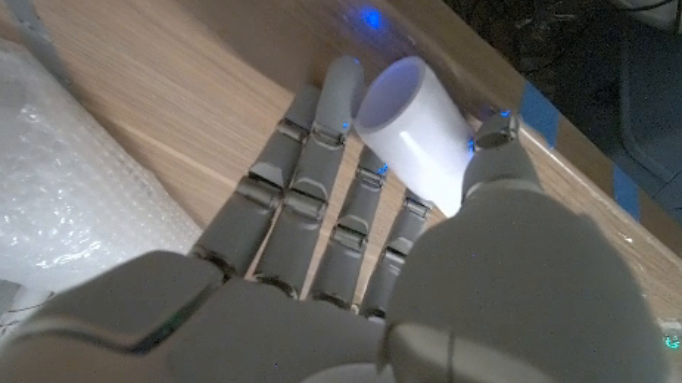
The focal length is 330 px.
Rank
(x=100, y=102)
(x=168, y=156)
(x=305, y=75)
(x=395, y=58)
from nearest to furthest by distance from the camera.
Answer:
(x=395, y=58) < (x=305, y=75) < (x=100, y=102) < (x=168, y=156)

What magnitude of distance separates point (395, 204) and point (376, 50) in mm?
114

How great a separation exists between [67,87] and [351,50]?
0.233 meters

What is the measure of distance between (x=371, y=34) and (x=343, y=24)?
1.2cm

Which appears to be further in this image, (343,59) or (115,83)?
(115,83)

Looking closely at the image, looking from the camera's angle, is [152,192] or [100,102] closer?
[100,102]

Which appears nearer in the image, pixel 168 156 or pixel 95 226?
pixel 95 226

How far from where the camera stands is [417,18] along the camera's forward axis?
0.422 ft

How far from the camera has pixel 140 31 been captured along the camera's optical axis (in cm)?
17.6

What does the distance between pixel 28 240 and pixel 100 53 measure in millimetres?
118

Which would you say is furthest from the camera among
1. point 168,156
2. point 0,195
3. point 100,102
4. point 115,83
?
point 168,156

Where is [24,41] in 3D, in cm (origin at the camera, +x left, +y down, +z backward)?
(19.6, -8.4, -22.2)

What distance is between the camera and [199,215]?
1.359 ft

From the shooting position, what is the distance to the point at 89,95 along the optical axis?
0.826 feet

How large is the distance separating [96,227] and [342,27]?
0.231 meters

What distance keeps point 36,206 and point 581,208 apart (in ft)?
1.036

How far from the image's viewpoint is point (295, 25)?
14.1 centimetres

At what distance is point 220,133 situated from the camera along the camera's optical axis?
23.2 centimetres

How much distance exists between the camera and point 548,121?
154mm

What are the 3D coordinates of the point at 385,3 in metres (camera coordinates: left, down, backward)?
(-0.016, -0.062, -0.124)

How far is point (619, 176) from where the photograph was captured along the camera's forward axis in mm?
175

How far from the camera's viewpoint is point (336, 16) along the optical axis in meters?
0.132

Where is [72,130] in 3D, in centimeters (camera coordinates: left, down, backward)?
(16.9, -3.5, -22.0)
